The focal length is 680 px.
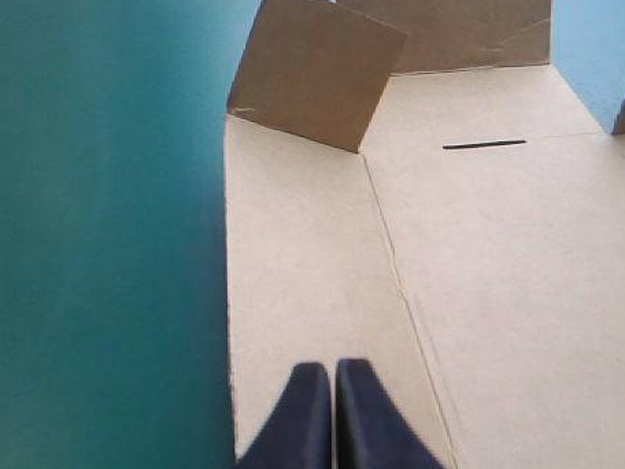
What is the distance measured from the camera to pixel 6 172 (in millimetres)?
475

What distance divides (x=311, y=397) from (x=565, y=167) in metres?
0.41

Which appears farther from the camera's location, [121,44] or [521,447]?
[121,44]

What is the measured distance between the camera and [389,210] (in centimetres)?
43.2

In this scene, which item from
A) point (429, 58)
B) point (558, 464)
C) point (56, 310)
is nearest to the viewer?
point (558, 464)

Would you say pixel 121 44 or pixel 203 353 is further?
pixel 121 44

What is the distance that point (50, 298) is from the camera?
382 millimetres

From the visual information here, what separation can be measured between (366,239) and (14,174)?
0.25 metres

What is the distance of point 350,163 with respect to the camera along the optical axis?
468mm

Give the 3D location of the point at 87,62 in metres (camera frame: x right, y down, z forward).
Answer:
(-0.196, -0.150, 0.598)

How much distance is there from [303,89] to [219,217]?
0.10 metres

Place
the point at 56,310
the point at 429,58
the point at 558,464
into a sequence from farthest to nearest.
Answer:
1. the point at 429,58
2. the point at 56,310
3. the point at 558,464

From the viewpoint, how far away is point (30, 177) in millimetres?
469

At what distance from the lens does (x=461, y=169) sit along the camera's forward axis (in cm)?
46.3

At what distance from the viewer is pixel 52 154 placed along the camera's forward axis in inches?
19.29

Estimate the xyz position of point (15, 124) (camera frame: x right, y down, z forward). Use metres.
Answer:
(-0.224, -0.084, 0.522)

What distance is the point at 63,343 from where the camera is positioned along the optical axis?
35.7cm

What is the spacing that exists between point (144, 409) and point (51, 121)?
28.8 cm

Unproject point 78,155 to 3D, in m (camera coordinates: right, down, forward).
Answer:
(-0.166, -0.056, 0.488)

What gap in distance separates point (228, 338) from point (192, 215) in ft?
0.42

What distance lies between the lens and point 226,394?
0.33m

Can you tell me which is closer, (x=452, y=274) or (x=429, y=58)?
(x=452, y=274)

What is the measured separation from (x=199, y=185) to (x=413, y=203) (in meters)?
0.14
